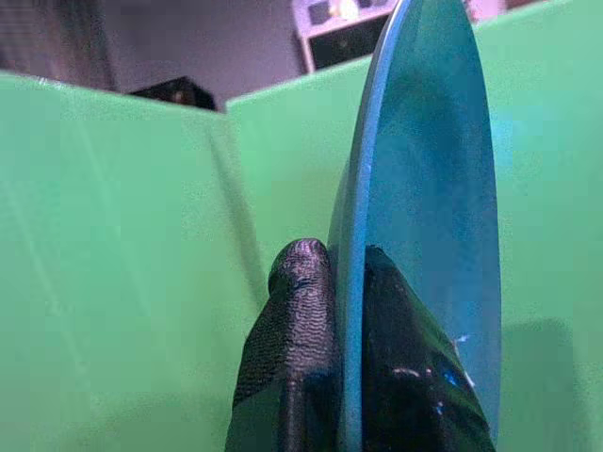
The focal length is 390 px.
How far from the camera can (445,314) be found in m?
0.21

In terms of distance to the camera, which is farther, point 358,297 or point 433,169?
point 433,169

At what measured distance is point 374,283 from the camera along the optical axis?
72mm

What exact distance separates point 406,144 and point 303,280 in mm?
107

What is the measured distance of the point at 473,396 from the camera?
63mm

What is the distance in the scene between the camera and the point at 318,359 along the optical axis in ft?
0.20

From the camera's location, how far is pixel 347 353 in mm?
63

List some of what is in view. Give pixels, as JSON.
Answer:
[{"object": "blue plate", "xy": [424, 208]}]

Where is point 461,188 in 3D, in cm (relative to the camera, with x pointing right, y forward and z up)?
(8.5, 20.9, 2.0)

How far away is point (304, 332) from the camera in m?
0.06

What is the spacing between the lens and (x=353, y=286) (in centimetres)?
6.8

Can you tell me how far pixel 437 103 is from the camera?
165 millimetres

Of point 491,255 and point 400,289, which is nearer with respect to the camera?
point 400,289

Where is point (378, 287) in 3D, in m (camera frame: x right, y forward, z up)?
(0.014, 0.071, -0.011)

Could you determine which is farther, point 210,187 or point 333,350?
point 210,187

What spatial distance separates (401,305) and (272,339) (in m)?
0.02

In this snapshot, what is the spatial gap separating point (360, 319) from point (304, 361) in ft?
0.04
